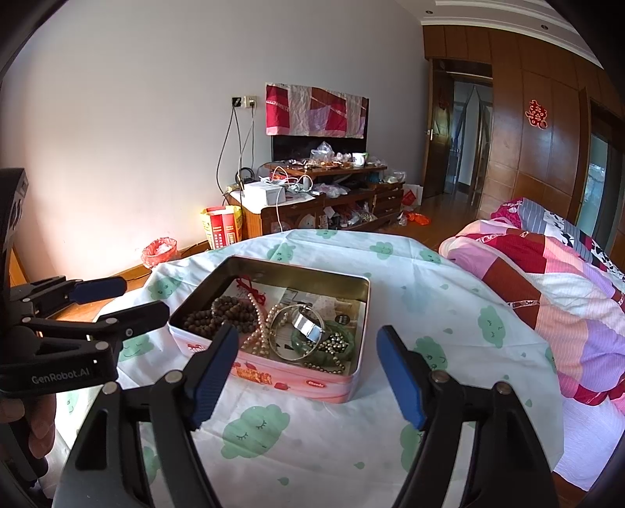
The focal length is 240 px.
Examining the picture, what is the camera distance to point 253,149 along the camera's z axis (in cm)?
144.9

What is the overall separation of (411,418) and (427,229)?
7.659 ft

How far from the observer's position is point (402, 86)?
189.2cm

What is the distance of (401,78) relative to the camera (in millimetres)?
1833

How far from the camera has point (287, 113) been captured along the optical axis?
129.0cm

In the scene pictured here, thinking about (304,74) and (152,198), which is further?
(304,74)

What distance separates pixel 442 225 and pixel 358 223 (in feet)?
3.828

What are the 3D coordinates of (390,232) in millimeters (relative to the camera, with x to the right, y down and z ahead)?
(727, -289, 1938)

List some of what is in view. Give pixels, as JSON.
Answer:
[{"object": "silver bangle", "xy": [303, 326]}, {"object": "green bracelet", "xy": [335, 344]}]

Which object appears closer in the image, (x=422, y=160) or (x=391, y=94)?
(x=391, y=94)

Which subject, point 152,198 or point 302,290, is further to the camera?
point 152,198

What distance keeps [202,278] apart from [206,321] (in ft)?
0.371

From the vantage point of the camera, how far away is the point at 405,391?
7.1 centimetres

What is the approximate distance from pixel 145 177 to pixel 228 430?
4.843 feet

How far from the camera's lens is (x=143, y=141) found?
1.019 m

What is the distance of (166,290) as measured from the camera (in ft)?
1.010

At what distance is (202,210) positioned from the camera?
145.5 centimetres

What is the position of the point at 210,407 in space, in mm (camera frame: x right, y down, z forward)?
(-34, 50, 70)
